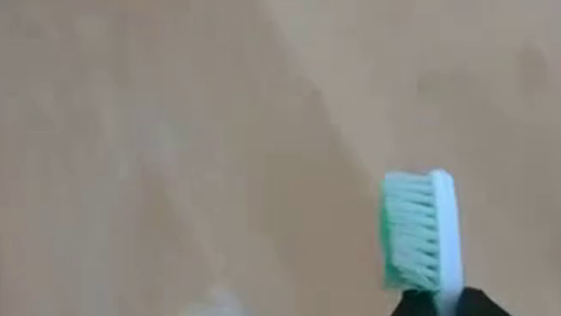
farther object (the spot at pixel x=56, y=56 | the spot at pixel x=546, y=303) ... the spot at pixel x=56, y=56
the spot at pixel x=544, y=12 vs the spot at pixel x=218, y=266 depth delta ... 3.5 inches
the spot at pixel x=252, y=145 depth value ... 9.8 inches
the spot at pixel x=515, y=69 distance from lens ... 10.6 inches
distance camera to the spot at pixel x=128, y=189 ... 9.4 inches
